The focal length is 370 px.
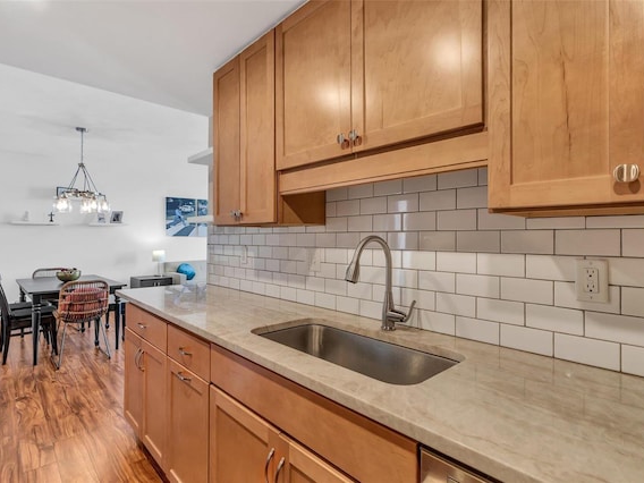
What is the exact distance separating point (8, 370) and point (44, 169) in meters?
3.26

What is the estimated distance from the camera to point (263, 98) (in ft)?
5.73

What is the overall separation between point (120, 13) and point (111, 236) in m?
5.04

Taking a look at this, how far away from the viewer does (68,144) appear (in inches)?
186

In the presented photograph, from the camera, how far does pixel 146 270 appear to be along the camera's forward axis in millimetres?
6265

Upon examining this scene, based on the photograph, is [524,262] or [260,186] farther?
[260,186]

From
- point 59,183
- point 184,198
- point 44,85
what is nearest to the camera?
point 44,85

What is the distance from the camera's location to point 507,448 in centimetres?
65

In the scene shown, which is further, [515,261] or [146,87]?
[146,87]

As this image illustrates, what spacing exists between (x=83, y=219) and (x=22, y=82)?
324 cm

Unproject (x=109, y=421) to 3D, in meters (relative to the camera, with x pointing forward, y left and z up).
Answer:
(2.45, 1.42, -1.20)

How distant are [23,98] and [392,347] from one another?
3770 mm

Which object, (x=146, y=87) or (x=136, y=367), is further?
(x=146, y=87)

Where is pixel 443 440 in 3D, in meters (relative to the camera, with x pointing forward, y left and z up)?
(0.69, -0.22, -0.37)

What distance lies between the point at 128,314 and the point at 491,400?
206 cm

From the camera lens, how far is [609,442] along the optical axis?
674mm

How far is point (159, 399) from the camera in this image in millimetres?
1792

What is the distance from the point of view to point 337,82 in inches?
54.5

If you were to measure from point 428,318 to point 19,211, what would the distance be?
6.09m

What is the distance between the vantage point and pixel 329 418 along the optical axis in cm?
92

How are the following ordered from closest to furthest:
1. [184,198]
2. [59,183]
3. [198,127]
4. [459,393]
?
[459,393] < [198,127] < [59,183] < [184,198]

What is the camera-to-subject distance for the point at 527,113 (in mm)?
896

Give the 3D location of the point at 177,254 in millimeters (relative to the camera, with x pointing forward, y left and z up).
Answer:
(6659, 2618, -235)
